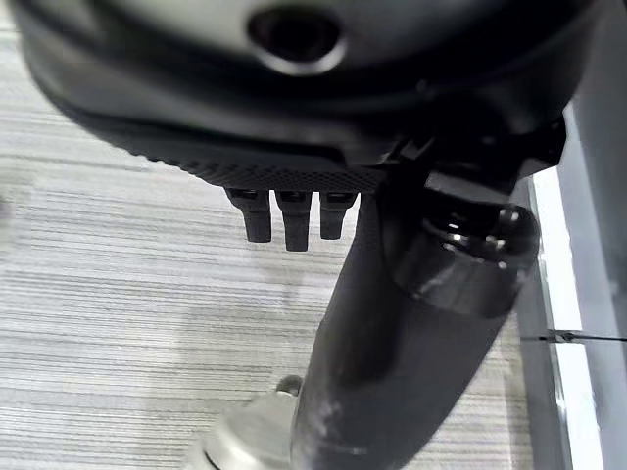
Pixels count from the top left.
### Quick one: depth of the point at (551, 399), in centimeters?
Around 49.0 centimeters.

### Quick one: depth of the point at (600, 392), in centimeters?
40.2 centimeters or so.

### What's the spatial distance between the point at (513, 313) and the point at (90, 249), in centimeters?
76.2 centimeters

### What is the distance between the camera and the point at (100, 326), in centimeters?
Estimated at 46.6 centimeters.

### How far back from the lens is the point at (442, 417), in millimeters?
Looks like 66 millimeters.

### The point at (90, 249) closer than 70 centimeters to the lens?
Yes

